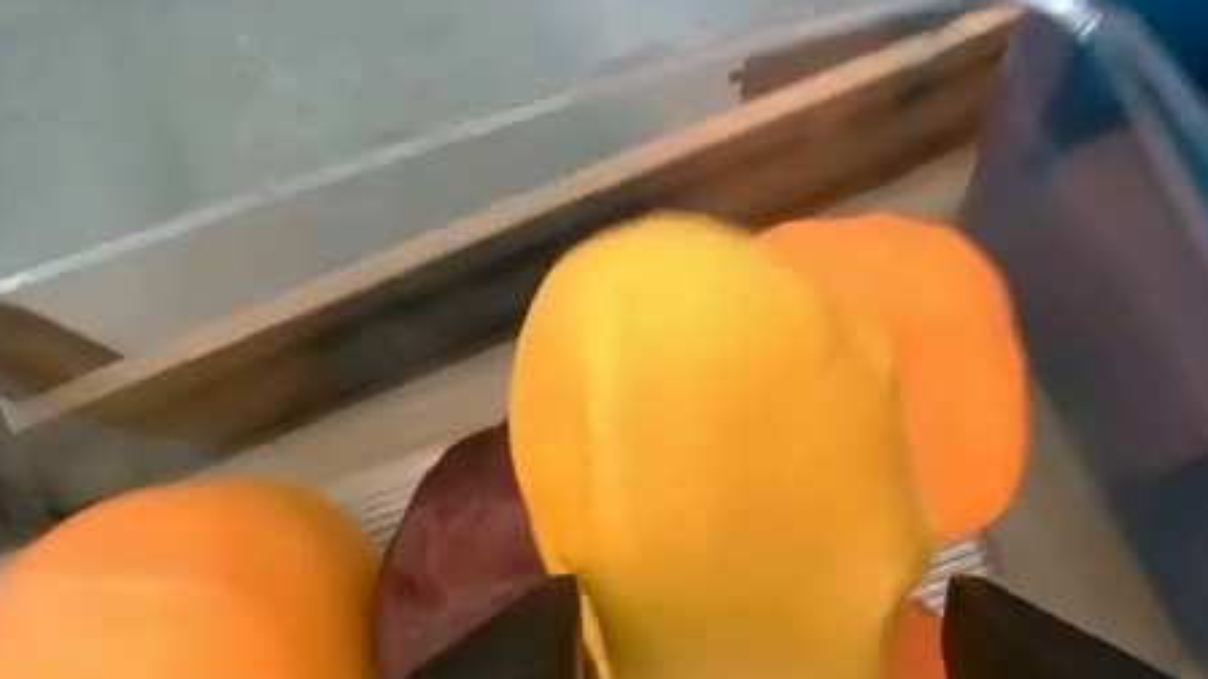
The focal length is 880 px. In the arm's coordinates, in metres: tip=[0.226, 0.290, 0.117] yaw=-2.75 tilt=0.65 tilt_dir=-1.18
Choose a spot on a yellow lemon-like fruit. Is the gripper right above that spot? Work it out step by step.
Yellow lemon-like fruit: at (718, 497)
Spot straight below the gripper: (752, 617)
Offset right in the image ≈ -0.004 m
Offset up in the image ≈ 0.014 m
Image right, in the arm's axes = (cos(yaw), sin(yaw)) = (cos(-2.75), sin(-2.75)) = (-0.924, -0.382)
Image up, in the arm's axes = (-sin(yaw), cos(yaw)) = (0.382, -0.924)
Move = offset right * image right + offset up * image up = -0.004 * (-0.924, -0.382) + 0.014 * (0.382, -0.924) = (0.009, -0.011) m
Target = tip + move = (0.226, 0.290) + (0.009, -0.011) = (0.235, 0.279) m
Distance to move = sqrt(0.009^2 + (-0.011)^2) = 0.014 m
Lined up (within 0.02 m)? 0.014 < 0.02, so yes
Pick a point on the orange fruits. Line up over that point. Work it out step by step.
Orange fruits: at (165, 631)
Spot straight below the gripper: (752, 617)
Offset right in the image ≈ -0.097 m
Offset up in the image ≈ 0.002 m
Image right, in the arm's axes = (cos(yaw), sin(yaw)) = (cos(-2.75), sin(-2.75)) = (-0.924, -0.382)
Image up, in the arm's axes = (-sin(yaw), cos(yaw)) = (0.382, -0.924)
Move = offset right * image right + offset up * image up = -0.097 * (-0.924, -0.382) + 0.002 * (0.382, -0.924) = (0.090, 0.035) m
Target = tip + move = (0.226, 0.290) + (0.090, 0.035) = (0.316, 0.325) m
Distance to move = sqrt(0.090^2 + 0.035^2) = 0.097 m
Lined up before moving (within 0.02 m)? 0.097 >= 0.02, so no
